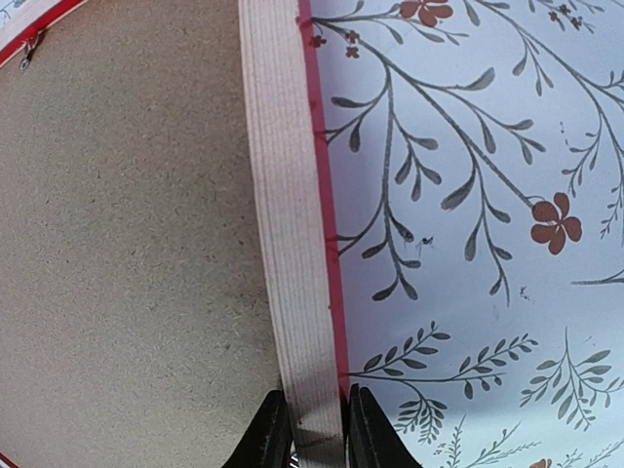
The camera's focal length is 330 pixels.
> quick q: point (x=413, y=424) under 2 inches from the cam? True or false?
false
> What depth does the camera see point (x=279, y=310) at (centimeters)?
8.7 centimeters
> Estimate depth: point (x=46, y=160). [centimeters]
10.5 centimeters
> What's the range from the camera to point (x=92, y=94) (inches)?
3.8 inches
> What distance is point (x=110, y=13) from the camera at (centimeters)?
9.1 centimeters
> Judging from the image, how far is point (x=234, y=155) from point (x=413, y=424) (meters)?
0.106 meters
